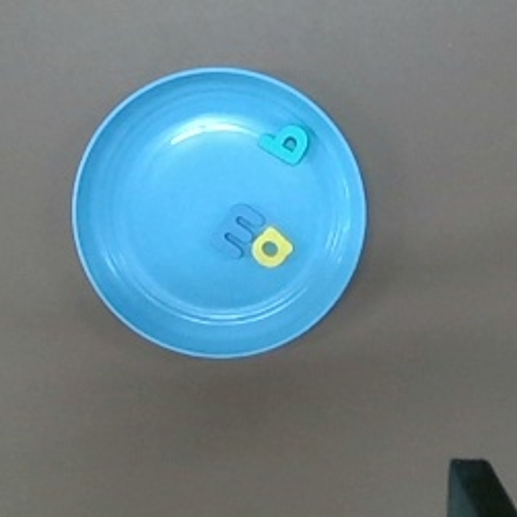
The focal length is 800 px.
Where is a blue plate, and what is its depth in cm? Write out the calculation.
Location: (221, 192)
Opposite edges: (73, 213), (365, 213)
Size in the image = 365 - 73 = 292 px
Physical size ≈ 19.7 cm
Distance = focal length × physical size / size in the image = 800 × 19.7 / 292 = 54.0 cm
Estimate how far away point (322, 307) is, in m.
0.540
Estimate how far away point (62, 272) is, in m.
0.567
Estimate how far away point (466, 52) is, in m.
0.549
